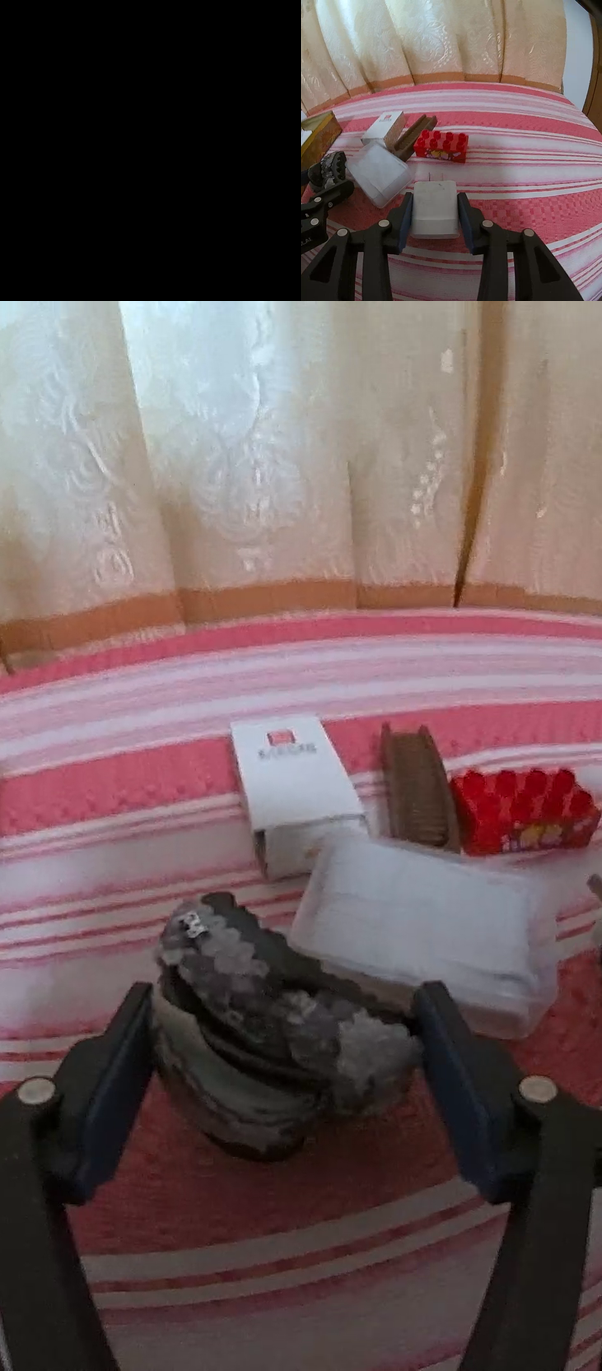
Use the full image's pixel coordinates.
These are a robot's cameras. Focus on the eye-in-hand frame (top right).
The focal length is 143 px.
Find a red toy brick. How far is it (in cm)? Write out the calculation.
Location: (442, 148)
Edge pixels: (416, 141), (467, 148)
Span in pixels = sqrt((467 - 416)**2 + (148 - 141)**2) = 51 px
Actual span ~ 6.1 cm
Distance from the camera = focal length * actual span / span in pixels = 143 * 6.1 / 51 = 17.1 cm
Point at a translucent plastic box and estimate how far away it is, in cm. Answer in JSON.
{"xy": [379, 171], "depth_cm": 14.5}
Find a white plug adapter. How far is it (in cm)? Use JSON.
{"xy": [434, 206], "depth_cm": 10.5}
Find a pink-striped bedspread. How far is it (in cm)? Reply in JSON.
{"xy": [525, 148], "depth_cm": 17.0}
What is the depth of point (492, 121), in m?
0.219
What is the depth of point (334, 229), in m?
0.121
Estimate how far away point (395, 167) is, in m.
0.146
